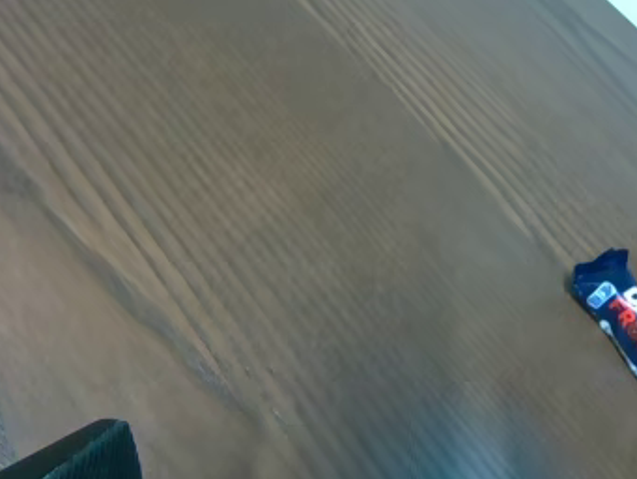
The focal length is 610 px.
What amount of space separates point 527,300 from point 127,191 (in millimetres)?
191

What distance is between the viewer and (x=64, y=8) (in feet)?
1.00

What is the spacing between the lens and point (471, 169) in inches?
13.28

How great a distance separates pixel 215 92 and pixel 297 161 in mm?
53

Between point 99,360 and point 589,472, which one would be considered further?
point 589,472

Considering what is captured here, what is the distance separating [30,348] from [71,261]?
36 millimetres

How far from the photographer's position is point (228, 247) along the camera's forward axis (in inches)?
10.13

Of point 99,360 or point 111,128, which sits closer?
point 99,360

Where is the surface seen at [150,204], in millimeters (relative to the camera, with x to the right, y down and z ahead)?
(-66, -14, 258)

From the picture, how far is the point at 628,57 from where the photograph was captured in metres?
0.50

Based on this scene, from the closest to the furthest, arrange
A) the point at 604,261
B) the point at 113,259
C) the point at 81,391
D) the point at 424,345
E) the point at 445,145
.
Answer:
the point at 81,391
the point at 113,259
the point at 424,345
the point at 604,261
the point at 445,145

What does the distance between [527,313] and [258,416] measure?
0.473ft

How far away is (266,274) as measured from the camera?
25.6cm

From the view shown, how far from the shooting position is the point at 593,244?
337 mm

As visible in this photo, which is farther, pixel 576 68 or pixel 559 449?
pixel 576 68

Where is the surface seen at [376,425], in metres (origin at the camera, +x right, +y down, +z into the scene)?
(0.023, 0.071, 0.232)

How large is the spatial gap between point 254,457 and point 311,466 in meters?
0.02

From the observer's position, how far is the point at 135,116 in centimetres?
28.1

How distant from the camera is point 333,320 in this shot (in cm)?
25.4

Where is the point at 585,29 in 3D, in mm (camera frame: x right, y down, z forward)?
(232, -183, 499)

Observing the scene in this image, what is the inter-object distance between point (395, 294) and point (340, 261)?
2.9 cm

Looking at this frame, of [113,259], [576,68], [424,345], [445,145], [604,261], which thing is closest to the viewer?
[113,259]

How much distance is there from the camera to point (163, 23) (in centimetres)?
32.0
